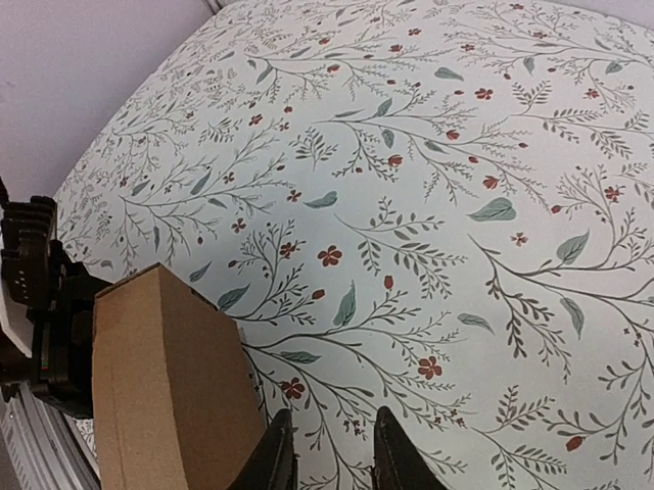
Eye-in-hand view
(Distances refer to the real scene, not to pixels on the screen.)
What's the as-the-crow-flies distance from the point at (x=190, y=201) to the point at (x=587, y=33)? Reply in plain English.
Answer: Approximately 47.9cm.
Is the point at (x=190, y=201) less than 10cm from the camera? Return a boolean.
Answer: False
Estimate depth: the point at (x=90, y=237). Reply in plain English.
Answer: That's 38.3cm.
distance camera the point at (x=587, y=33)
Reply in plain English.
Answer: Around 26.7cm.
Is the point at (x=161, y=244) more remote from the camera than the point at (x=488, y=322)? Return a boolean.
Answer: True
